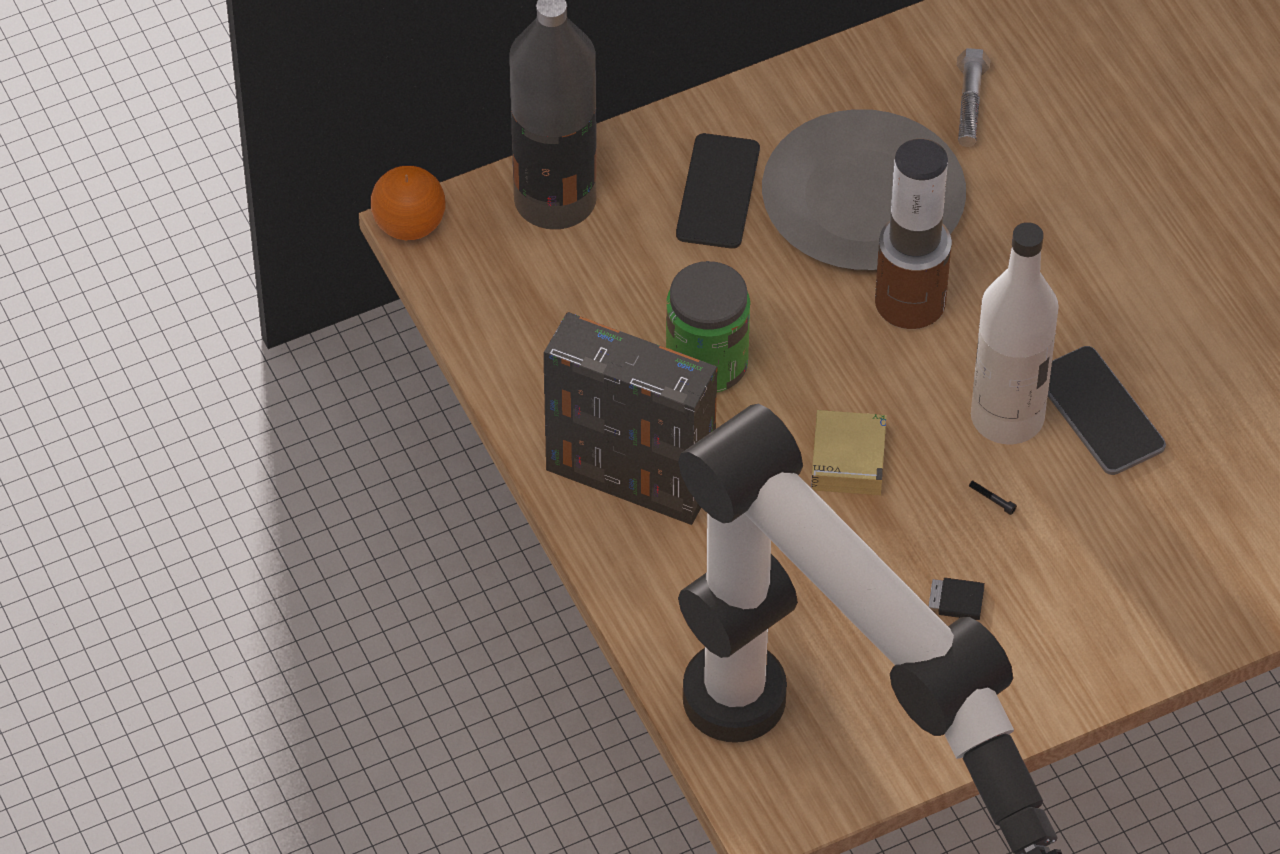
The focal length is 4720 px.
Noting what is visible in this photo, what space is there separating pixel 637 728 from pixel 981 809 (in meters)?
0.40

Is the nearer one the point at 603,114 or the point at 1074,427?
the point at 1074,427

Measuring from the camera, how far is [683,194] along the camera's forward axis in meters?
5.00

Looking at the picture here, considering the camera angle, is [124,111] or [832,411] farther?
[124,111]

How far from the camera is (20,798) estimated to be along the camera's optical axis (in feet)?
17.39

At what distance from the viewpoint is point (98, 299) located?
5.71 metres

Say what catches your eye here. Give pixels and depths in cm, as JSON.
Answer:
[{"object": "can", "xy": [912, 283], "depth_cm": 483.4}, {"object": "box", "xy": [625, 414], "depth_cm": 465.5}]

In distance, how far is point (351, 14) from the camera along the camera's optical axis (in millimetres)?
5251

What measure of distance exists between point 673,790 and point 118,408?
0.84 metres

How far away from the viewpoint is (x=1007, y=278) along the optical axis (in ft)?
15.24

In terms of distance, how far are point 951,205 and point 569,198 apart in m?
0.40

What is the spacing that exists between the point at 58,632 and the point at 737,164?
1.01 meters

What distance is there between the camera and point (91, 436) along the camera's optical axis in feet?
18.33

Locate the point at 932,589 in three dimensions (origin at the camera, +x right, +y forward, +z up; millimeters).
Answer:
(291, 4706, -162)

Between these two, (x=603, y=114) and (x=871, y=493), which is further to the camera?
(x=603, y=114)

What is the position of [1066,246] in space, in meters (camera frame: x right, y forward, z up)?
(0.448, 4.966, 0.190)

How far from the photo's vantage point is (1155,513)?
4770 millimetres

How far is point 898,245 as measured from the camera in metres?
4.81
